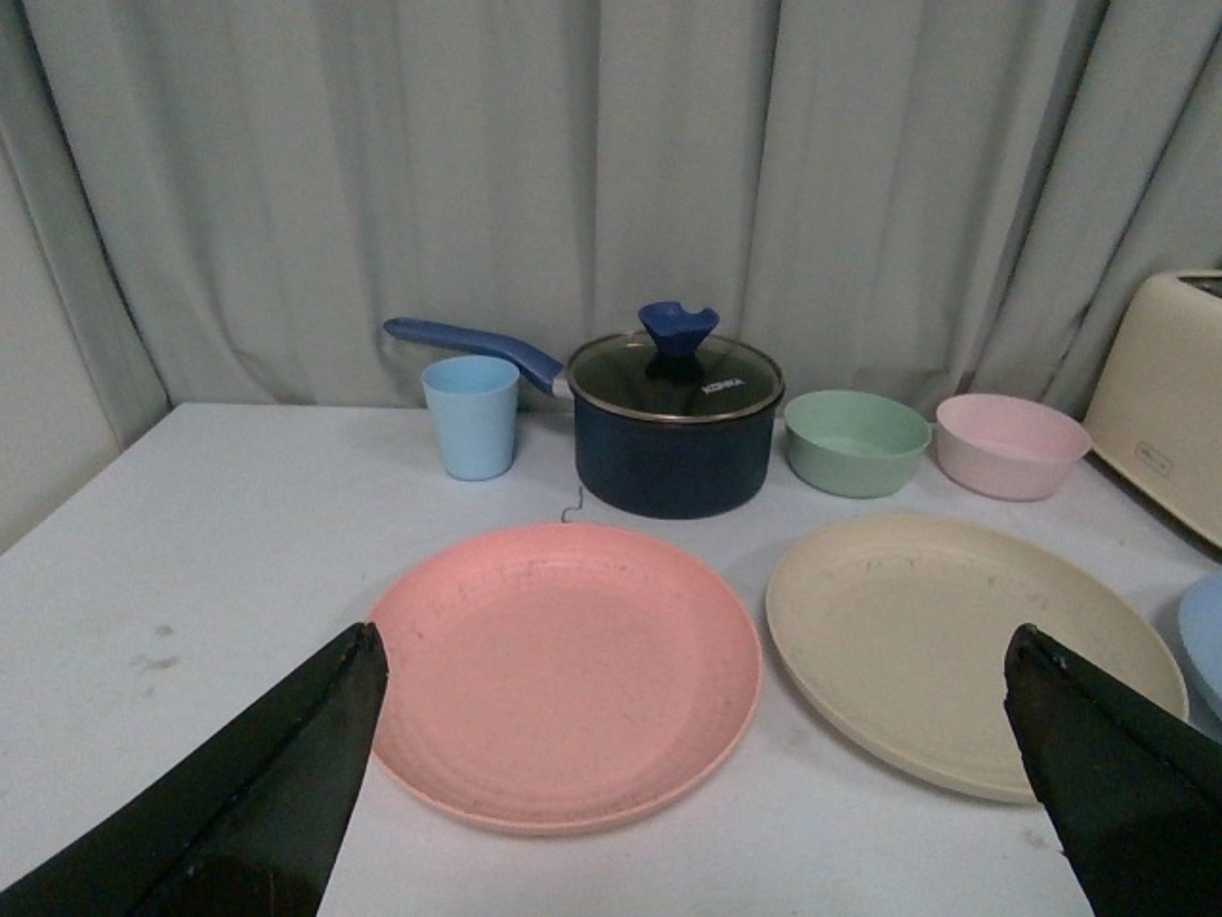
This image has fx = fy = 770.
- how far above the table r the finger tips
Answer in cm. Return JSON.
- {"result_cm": 26.1}
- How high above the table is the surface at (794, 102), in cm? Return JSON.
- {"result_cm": 28.2}
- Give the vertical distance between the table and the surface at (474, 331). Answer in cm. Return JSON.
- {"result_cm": 10.0}
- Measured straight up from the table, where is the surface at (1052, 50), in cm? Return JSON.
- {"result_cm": 31.8}
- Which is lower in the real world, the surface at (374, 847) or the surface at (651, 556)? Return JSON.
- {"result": "surface at (374, 847)"}
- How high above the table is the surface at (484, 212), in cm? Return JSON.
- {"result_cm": 19.8}
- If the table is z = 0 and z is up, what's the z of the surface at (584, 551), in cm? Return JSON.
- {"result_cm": 1.8}
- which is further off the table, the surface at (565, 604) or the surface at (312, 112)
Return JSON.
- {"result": "surface at (312, 112)"}
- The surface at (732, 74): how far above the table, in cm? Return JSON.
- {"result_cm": 29.9}
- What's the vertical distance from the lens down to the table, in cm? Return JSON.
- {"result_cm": 33.1}
